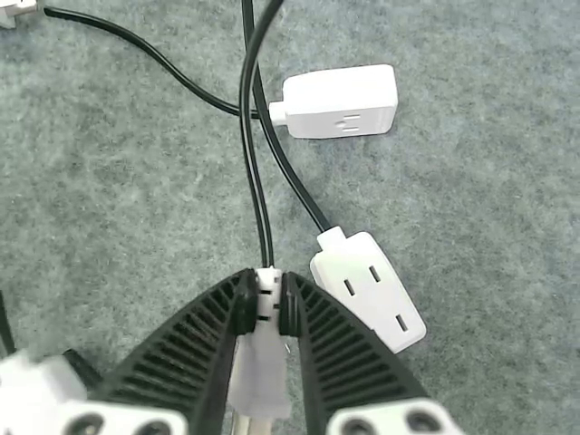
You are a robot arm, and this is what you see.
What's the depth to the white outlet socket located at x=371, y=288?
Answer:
approximately 16.9 cm
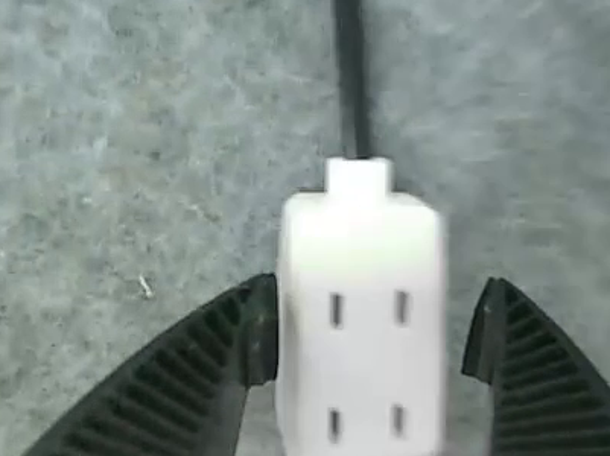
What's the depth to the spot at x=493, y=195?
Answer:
approximately 14.5 cm
